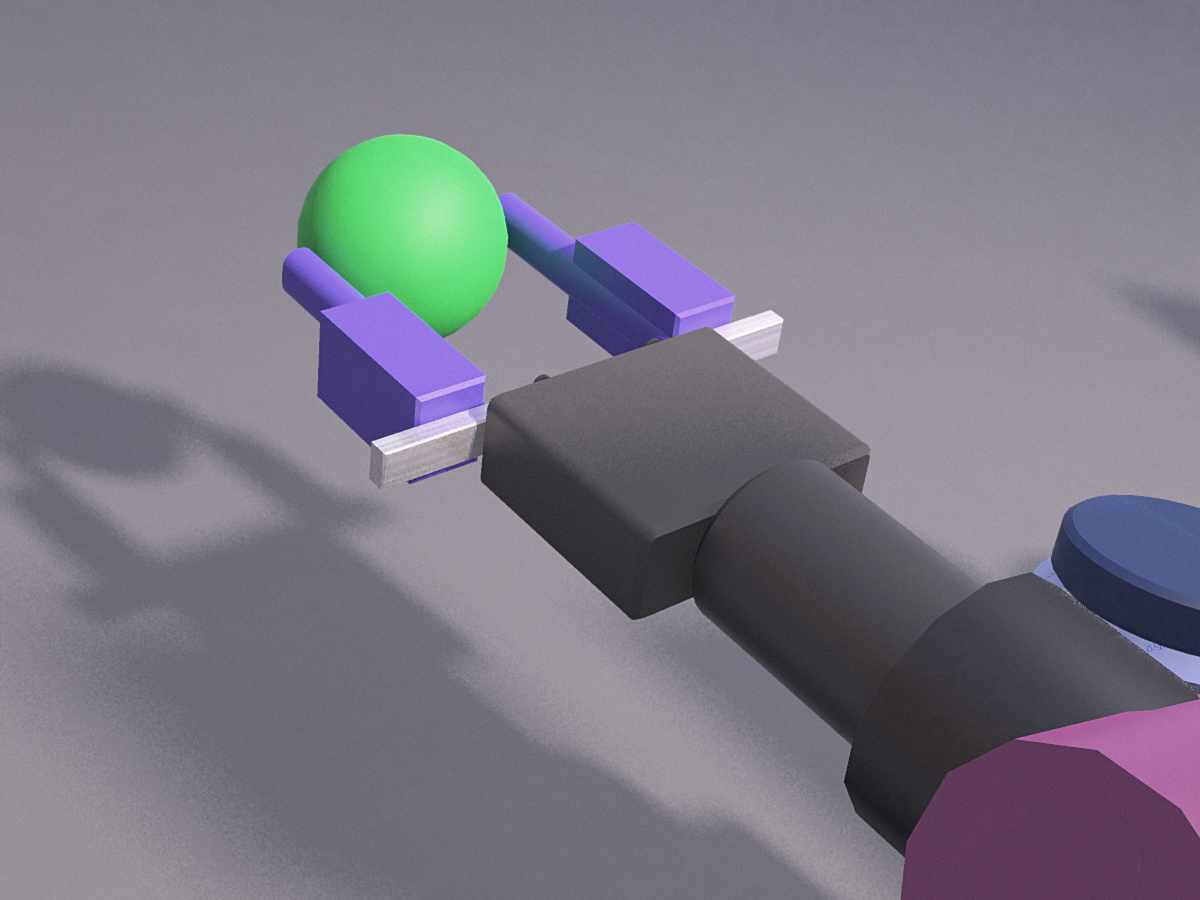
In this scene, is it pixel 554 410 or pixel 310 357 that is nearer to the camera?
pixel 554 410

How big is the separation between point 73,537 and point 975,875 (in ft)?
1.14

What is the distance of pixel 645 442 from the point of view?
1.546ft

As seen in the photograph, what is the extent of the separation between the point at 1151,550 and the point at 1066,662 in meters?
0.14

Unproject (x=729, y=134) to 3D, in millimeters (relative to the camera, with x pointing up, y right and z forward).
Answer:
(202, 83, 1322)

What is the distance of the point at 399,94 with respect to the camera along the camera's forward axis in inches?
48.85

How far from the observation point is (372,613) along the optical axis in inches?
24.67

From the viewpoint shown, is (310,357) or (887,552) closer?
(887,552)

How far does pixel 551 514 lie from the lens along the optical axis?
471 millimetres

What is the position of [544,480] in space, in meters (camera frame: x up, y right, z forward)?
(-0.007, -0.013, 0.470)

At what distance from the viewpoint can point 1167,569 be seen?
1.706 feet

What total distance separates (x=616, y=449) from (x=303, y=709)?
0.15 meters

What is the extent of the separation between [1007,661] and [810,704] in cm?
5.5

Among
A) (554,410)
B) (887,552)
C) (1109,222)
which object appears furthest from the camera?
(1109,222)

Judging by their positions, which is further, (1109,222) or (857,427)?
(1109,222)

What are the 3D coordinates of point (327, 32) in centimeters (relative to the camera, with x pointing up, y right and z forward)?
(27.4, -17.9, 135.8)

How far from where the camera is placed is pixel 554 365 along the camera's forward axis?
861 millimetres

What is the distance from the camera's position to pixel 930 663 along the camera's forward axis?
403 mm

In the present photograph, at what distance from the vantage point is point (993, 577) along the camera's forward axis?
74.9 cm

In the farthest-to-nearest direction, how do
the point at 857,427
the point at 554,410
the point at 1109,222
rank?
the point at 1109,222 → the point at 857,427 → the point at 554,410

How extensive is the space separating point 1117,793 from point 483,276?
25.2cm

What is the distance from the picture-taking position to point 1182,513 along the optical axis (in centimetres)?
56.0

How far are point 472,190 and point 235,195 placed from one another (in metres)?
0.47
